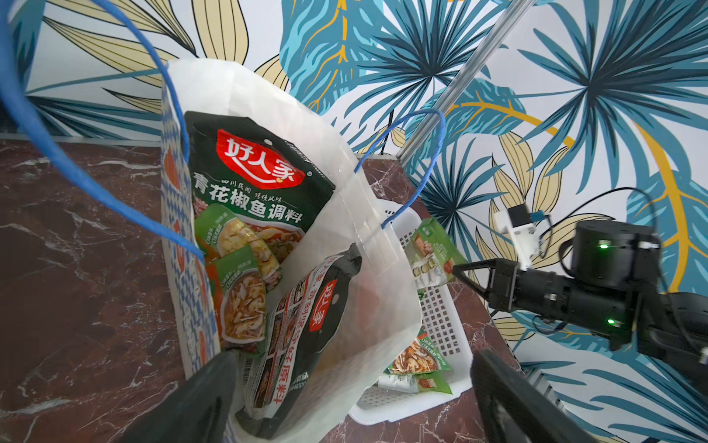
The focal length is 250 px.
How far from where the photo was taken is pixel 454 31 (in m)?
0.611

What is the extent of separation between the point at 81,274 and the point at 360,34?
1.973ft

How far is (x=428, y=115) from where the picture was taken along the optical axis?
82.5cm

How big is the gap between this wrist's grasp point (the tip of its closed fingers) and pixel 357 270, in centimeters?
17.3

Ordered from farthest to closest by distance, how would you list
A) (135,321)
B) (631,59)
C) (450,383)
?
(631,59) → (450,383) → (135,321)

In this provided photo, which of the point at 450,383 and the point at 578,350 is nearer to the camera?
the point at 450,383

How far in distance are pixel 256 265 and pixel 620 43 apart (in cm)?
79.4

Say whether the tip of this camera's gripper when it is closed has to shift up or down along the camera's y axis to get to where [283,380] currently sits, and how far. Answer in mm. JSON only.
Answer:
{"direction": "down", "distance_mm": 75}

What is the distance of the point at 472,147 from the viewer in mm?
749

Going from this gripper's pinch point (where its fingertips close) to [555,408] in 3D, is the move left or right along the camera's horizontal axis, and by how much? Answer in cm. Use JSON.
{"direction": "right", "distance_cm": 5.3}

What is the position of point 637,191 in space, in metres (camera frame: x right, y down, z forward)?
(0.570, -0.054, 0.495)

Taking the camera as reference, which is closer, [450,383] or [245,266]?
[245,266]

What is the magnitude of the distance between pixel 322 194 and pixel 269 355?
0.197 m

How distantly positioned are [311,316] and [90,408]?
0.927ft

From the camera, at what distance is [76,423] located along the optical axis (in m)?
0.266

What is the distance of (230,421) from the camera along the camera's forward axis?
16.8 centimetres

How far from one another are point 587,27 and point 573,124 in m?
0.185

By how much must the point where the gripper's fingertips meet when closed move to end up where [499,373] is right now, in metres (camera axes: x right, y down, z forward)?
(0.046, -0.005, -0.016)

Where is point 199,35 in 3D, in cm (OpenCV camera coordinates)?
(-24.8, -27.9, 39.9)

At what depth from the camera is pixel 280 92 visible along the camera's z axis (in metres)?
0.289

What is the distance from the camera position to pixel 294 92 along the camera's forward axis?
0.554 m

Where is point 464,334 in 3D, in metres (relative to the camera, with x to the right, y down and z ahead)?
(0.205, 0.198, 0.460)

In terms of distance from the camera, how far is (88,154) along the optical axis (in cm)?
41.1

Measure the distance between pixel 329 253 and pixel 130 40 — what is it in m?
0.419

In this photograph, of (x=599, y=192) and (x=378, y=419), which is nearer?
(x=378, y=419)

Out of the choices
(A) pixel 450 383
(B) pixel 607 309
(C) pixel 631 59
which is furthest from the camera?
(C) pixel 631 59

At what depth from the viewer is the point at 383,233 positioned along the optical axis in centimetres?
26.4
